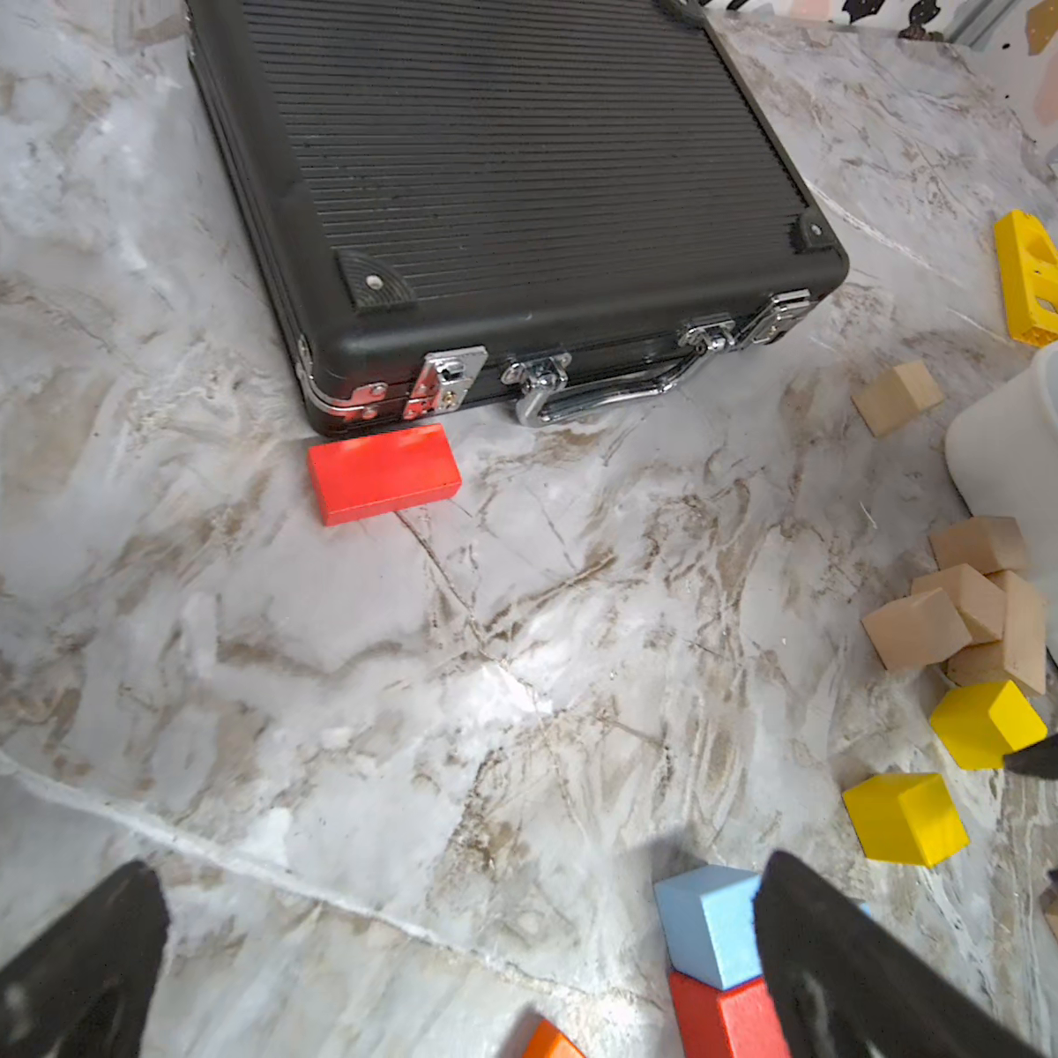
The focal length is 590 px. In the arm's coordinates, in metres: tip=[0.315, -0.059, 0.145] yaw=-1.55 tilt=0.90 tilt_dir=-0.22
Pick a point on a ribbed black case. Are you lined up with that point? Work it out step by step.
Ribbed black case: pixel (518, 185)
Where the gripper would land if lowered straight down: (349, 847)
Gap right in the picture ≈ 0.046 m
Gap up in the picture ≈ 0.246 m
Picture right, in the arm's axes = (cos(yaw), sin(yaw)) = (cos(-1.55), sin(-1.55)) = (0.021, -1.000)
Picture up, in the arm's axes = (-sin(yaw), cos(yaw)) = (1.000, 0.021)
Move = gap right × picture right + gap up × picture up = 0.046 × (0.021, -1.000) + 0.246 × (1.000, 0.021) = (0.247, -0.041) m
Target = tip + move = (0.315, -0.059) + (0.247, -0.041) = (0.562, -0.100) m
Distance to move = √(0.247² + (-0.041)²) = 0.250 m
Lined up (within 0.02 m)? 0.250 ≥ 0.02, so no
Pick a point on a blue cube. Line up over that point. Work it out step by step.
Blue cube: pixel (701, 897)
Where the gripper would land if lowered straight down: (349, 847)
Gap right in the picture ≈ 0.126 m
Gap up in the picture ≈ -0.017 m
Picture right, in the arm's axes = (cos(yaw), sin(yaw)) = (cos(-1.55), sin(-1.55)) = (0.021, -1.000)
Picture up, in the arm's axes = (-sin(yaw), cos(yaw)) = (1.000, 0.021)
Move = gap right × picture right + gap up × picture up = 0.126 × (0.021, -1.000) + (-0.017) × (1.000, 0.021) = (-0.014, -0.126) m
Target = tip + move = (0.315, -0.059) + (-0.014, -0.126) = (0.301, -0.185) m
Distance to move = √((-0.014)² + (-0.126)²) = 0.127 m
Lined up before the move (within 0.02 m)? 0.127 ≥ 0.02, so no
